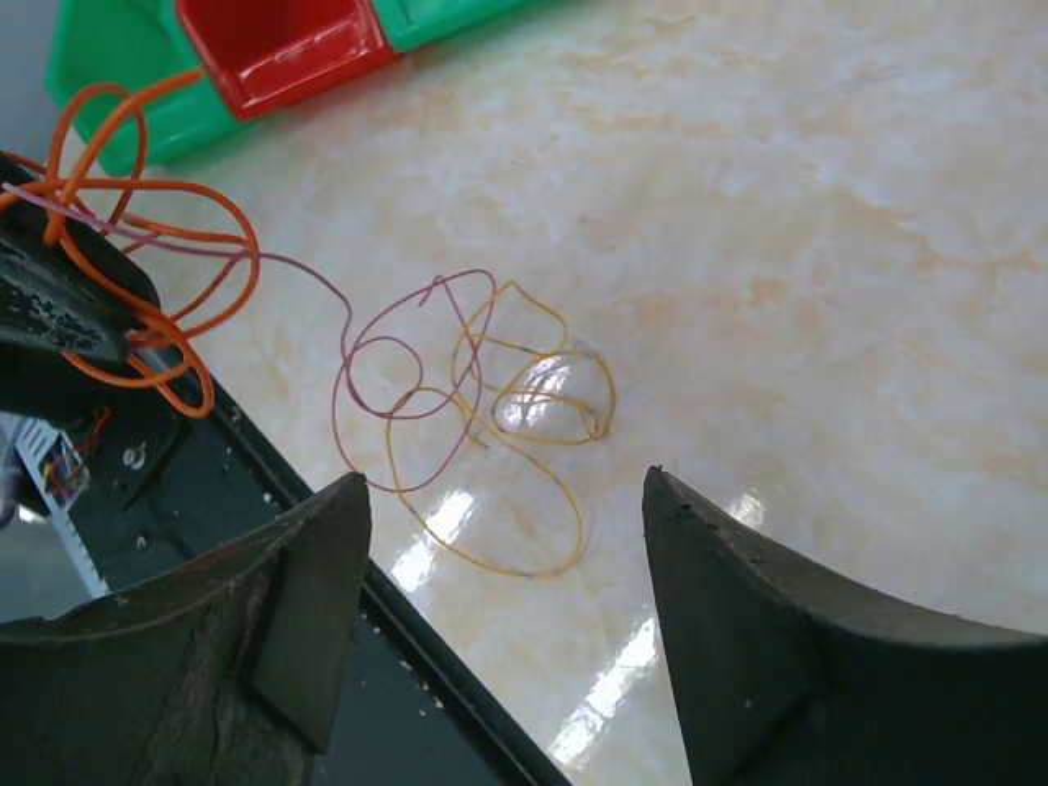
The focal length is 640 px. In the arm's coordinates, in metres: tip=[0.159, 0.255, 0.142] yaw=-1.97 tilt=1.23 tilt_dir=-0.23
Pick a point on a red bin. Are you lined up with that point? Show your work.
Red bin: pixel (271, 53)
Where the gripper would land if it went straight down: (644, 540)
Error right in the image ≈ -0.197 m
Error up in the image ≈ 0.287 m
Image right, in the arm's axes = (cos(yaw), sin(yaw)) = (cos(-1.97), sin(-1.97)) = (-0.389, -0.921)
Image up, in the arm's axes = (-sin(yaw), cos(yaw)) = (0.921, -0.389)
Move = error right × image right + error up × image up = -0.197 × (-0.389, -0.921) + 0.287 × (0.921, -0.389) = (0.341, 0.070) m
New position = tip + move = (0.159, 0.255) + (0.341, 0.070) = (0.500, 0.325) m
Length of the move = √(0.341² + 0.070²) = 0.348 m
Lined up (within 0.02 m)? 0.348 ≥ 0.02, so no
